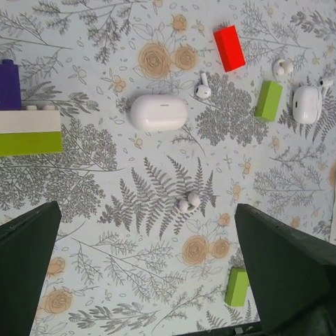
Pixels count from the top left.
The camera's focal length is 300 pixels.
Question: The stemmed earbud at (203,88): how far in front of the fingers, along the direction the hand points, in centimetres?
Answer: 22.4

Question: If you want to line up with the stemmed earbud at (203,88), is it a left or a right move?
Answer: right

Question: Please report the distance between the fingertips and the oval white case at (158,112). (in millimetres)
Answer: 191

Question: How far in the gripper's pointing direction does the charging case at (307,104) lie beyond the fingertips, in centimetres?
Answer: 25.8

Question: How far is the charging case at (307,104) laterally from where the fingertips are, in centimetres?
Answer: right 22.0

